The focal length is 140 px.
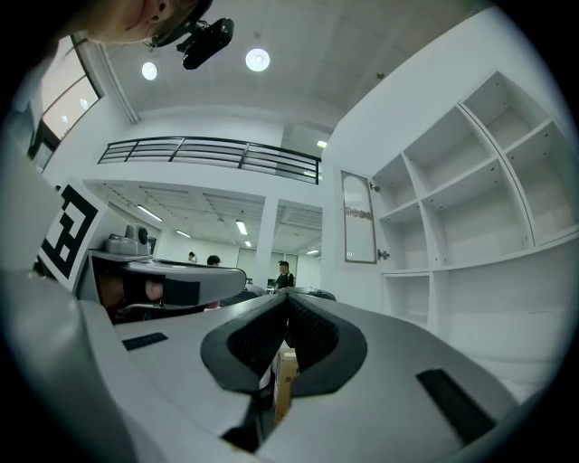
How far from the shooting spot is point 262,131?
2737 mm

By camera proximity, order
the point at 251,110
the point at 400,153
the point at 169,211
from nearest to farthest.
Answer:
the point at 400,153
the point at 251,110
the point at 169,211

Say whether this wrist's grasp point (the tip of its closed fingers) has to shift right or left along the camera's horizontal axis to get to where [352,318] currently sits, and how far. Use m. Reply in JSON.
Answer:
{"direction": "right", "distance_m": 0.043}

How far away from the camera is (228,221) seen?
12.540 feet

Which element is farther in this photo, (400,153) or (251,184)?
(251,184)

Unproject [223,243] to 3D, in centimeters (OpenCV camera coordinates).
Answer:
(-280.9, 60.8, 535.1)

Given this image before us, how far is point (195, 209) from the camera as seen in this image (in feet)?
10.699

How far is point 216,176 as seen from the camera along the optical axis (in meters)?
2.017

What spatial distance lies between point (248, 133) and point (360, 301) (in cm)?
357.6

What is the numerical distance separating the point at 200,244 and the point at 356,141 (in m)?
5.966

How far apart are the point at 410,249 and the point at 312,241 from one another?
12.609ft

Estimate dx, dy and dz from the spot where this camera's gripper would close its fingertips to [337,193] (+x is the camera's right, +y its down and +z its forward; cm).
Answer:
(27.1, -25.4, 61.5)

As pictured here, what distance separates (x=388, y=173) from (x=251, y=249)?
16.834ft

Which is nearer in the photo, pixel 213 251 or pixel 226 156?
pixel 226 156

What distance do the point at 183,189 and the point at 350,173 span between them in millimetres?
2647

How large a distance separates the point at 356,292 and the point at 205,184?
8.256 feet

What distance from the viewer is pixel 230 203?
2905 millimetres

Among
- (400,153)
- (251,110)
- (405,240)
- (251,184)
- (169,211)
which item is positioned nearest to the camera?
(400,153)

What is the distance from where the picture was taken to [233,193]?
2.062 m

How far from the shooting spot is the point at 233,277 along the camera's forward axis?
105 mm

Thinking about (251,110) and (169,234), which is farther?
(169,234)

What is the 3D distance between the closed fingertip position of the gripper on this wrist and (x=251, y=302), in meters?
0.026

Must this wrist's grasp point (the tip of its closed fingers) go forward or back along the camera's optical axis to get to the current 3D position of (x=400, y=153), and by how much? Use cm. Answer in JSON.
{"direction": "forward", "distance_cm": 48.2}

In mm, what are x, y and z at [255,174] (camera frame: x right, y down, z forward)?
(-578, -905, 2152)

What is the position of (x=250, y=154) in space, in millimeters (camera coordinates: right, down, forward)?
(-815, -1525, 2514)

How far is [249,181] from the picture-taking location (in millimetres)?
2108

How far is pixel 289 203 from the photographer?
2.257 meters
